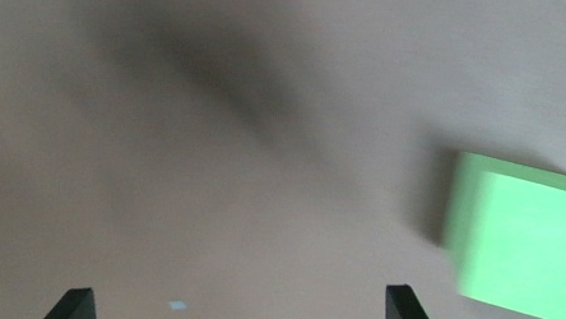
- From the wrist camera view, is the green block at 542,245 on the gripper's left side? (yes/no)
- no
